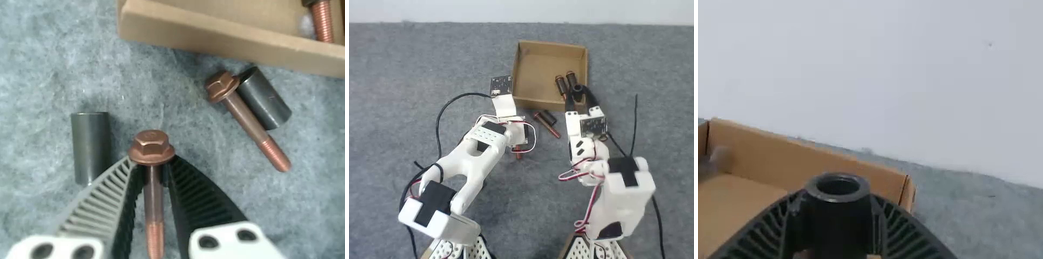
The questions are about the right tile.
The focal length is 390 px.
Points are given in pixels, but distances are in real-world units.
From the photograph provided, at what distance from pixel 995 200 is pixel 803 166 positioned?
175 millimetres

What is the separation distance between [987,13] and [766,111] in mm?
224

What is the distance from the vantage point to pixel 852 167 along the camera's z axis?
0.275 m

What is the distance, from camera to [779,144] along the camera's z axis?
0.917 ft

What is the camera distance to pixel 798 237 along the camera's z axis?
116 millimetres

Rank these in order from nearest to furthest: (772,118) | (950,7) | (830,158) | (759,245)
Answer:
(759,245), (830,158), (950,7), (772,118)

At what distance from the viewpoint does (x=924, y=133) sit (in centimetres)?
37.7

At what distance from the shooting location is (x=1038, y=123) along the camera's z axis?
0.362 meters

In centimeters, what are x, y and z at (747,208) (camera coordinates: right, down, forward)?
(-8.2, 5.3, 26.2)

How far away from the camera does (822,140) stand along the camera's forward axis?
1.282ft

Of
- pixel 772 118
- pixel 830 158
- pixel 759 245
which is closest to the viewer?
pixel 759 245

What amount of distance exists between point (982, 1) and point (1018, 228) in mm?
187

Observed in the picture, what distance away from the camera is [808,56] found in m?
0.361

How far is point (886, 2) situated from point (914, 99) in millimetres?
92

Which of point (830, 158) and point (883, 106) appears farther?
point (883, 106)

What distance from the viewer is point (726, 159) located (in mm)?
287

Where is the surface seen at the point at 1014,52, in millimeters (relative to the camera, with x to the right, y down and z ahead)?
(125, -67, 340)

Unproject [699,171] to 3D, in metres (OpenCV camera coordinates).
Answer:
(-0.124, 0.031, 0.283)

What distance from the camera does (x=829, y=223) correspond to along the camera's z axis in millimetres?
115

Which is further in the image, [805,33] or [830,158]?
[805,33]

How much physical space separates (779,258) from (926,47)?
0.282 m

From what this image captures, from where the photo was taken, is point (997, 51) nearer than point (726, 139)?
No

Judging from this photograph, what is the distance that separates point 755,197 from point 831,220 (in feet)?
0.575
